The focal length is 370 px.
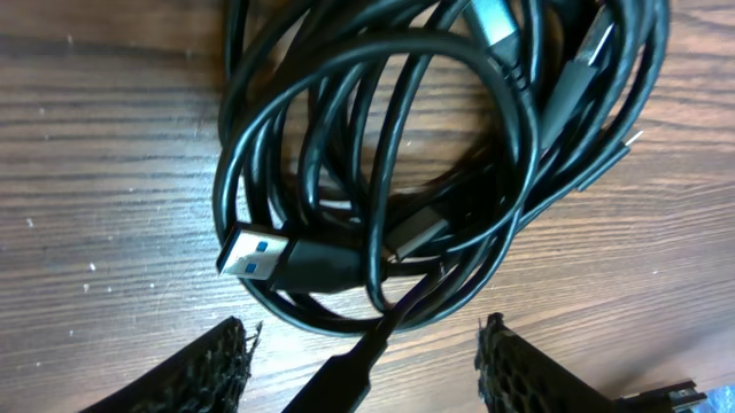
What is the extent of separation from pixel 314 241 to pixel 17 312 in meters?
0.121

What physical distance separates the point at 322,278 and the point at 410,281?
0.086 metres

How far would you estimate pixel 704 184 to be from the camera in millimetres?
178

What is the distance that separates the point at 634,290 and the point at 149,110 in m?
0.277

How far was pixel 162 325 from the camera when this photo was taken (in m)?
0.150

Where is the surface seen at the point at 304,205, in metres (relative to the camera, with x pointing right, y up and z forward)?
(-0.018, 0.000, 0.103)

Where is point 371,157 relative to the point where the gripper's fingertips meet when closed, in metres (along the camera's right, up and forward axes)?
(0.002, 0.050, 0.027)

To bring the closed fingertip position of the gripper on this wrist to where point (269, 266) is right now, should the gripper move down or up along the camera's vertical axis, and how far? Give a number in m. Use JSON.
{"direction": "up", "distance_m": 0.020}

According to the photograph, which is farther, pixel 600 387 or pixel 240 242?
pixel 600 387

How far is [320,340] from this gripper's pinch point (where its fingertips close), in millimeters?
98

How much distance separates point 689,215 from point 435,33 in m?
0.201

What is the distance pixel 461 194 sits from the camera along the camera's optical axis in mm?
131

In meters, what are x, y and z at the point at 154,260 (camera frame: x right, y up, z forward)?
(-0.074, -0.019, 0.128)

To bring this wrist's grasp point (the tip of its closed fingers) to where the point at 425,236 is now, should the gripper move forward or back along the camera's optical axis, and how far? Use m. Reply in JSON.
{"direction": "forward", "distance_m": 0.022}

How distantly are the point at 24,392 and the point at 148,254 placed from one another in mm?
99

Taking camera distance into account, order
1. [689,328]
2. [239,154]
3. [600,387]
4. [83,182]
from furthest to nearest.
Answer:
[600,387] → [689,328] → [83,182] → [239,154]

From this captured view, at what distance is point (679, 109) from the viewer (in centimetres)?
14.2

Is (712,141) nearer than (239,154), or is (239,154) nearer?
(239,154)

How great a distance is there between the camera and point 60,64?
3.35 inches

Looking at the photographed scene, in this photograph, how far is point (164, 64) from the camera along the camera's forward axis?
0.297ft

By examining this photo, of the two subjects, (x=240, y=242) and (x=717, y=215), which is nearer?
(x=240, y=242)

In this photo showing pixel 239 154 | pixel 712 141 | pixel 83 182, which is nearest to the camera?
pixel 239 154

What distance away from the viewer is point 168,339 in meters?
0.156

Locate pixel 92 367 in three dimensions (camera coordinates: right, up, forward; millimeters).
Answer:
(-118, -68, 157)

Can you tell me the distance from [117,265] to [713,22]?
213mm

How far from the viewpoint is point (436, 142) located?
0.410 ft

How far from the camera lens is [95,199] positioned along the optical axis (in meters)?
0.108
